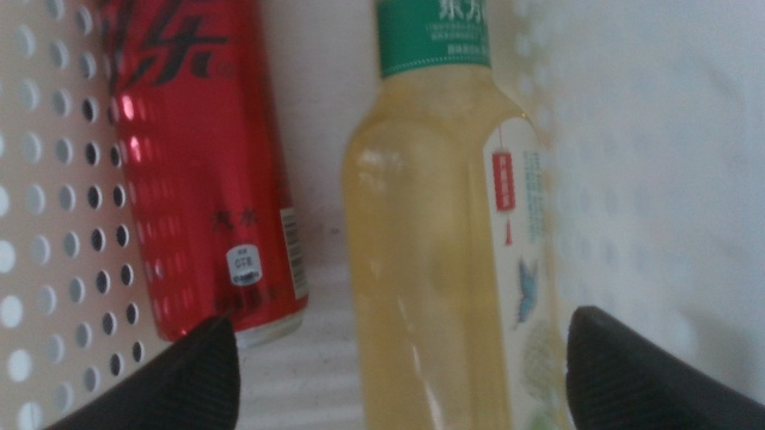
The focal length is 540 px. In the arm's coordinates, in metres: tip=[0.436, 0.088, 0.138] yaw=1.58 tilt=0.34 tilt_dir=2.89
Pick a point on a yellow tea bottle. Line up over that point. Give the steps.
Yellow tea bottle: pixel (442, 239)
Going straight down, the gripper lands at: (384, 311)
Error right in the picture ~ 0.018 m
Error up in the picture ~ 0.022 m
Picture right, in the arm's axes = (cos(yaw), sin(yaw)) = (cos(1.58), sin(1.58)) = (-0.009, 1.000)
Picture up, in the arm's axes = (-sin(yaw), cos(yaw)) = (-1.000, -0.009)
Move = error right * picture right + error up * picture up = 0.018 * (-0.009, 1.000) + 0.022 * (-1.000, -0.009) = (-0.022, 0.018) m
Target = tip + move = (0.436, 0.088) + (-0.022, 0.018) = (0.414, 0.106) m
Distance to move = sqrt((-0.022)**2 + 0.018**2) = 0.028 m
Lined up before moving (within 0.02 m)? 0.028 >= 0.02, so no
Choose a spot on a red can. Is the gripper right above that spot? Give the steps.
Red can: pixel (204, 167)
Going straight down, the gripper lands at: (384, 311)
Error right in the picture ~ -0.055 m
Error up in the picture ~ 0.047 m
Picture right, in the arm's axes = (cos(yaw), sin(yaw)) = (cos(1.58), sin(1.58)) = (-0.009, 1.000)
Picture up, in the arm's axes = (-sin(yaw), cos(yaw)) = (-1.000, -0.009)
Move = error right * picture right + error up * picture up = -0.055 * (-0.009, 1.000) + 0.047 * (-1.000, -0.009) = (-0.047, -0.055) m
Target = tip + move = (0.436, 0.088) + (-0.047, -0.055) = (0.389, 0.033) m
Distance to move = sqrt((-0.047)**2 + (-0.055)**2) = 0.072 m
Lined up (within 0.02 m)? 0.072 >= 0.02, so no
